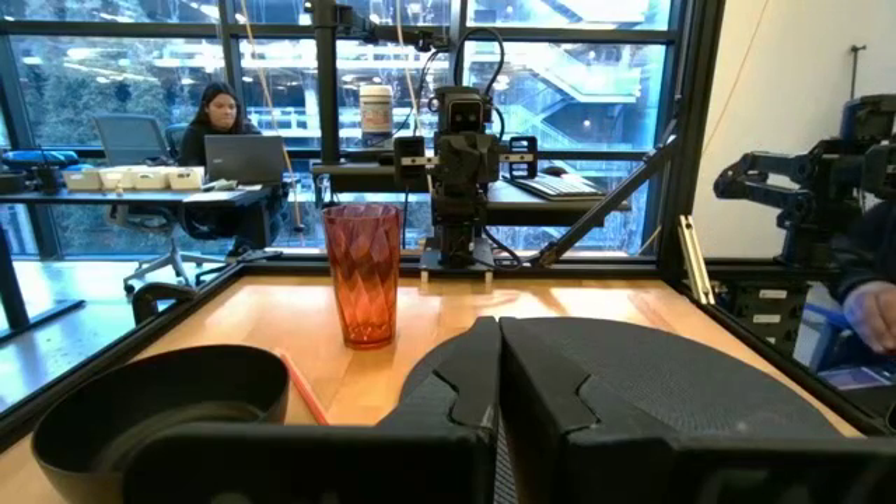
Lateral offset, tool tip to the cup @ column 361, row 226? Tell me briefly.
For the cup: 4.3 inches to the left.
Going 27 inches along the direction the fingers point: short of the cup still?
Nope
